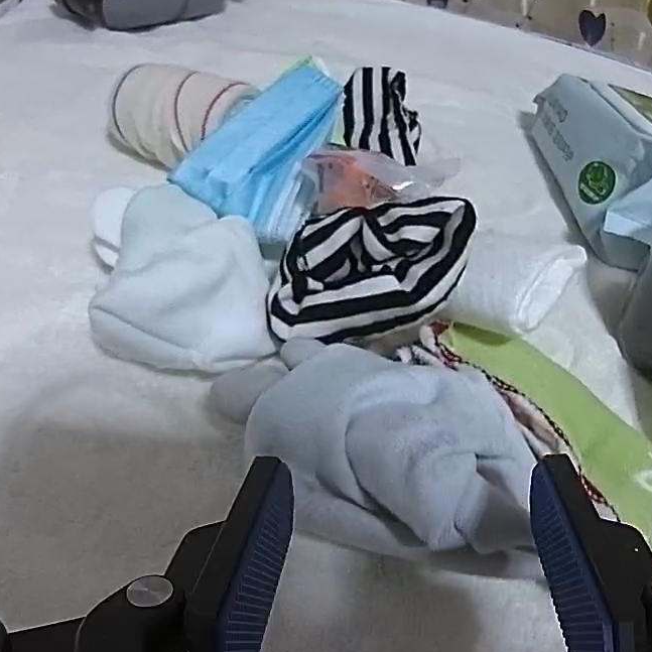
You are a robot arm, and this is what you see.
Reading the image from right to left, which do you come to first, the black-and-white striped sock at (361, 273) or the blue face-mask pack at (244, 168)?
The black-and-white striped sock.
Approaching the black-and-white striped sock at (361, 273) to sweep it apart from the blue face-mask pack: come at it from the right or left, in camera terms?
Left.
